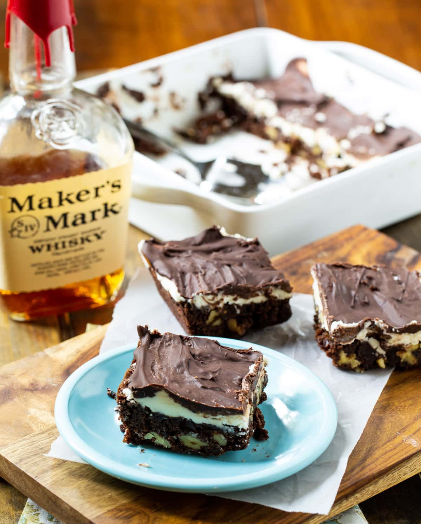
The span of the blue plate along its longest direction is 16.1cm.
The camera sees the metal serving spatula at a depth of 95.7cm.
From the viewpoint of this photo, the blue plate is 62.2cm away.
